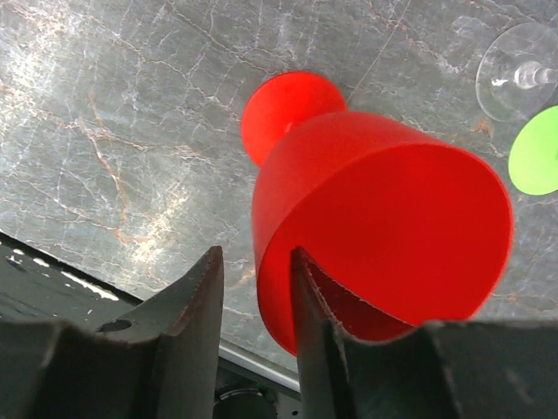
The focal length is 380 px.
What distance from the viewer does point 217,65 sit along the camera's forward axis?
0.795ft

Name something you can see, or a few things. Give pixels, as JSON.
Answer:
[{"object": "red wine glass", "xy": [380, 218]}]

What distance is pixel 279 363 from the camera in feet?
1.140

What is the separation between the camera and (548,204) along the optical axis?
1.115 feet

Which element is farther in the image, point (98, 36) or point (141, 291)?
point (141, 291)

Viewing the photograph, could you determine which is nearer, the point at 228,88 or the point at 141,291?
the point at 228,88

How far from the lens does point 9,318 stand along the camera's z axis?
27.5cm

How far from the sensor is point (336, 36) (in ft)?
0.822

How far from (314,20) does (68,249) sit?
23.3cm

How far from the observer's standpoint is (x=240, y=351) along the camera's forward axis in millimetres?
334

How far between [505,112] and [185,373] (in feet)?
1.020

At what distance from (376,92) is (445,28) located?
0.062 m

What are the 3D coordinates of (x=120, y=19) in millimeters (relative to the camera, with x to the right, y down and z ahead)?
(-95, -114, 221)

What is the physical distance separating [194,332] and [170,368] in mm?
22

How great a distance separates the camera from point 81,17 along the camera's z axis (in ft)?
0.710

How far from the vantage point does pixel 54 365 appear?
0.036m

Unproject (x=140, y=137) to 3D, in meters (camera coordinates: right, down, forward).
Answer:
(-0.093, -0.048, 0.249)

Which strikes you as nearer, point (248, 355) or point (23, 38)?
point (23, 38)
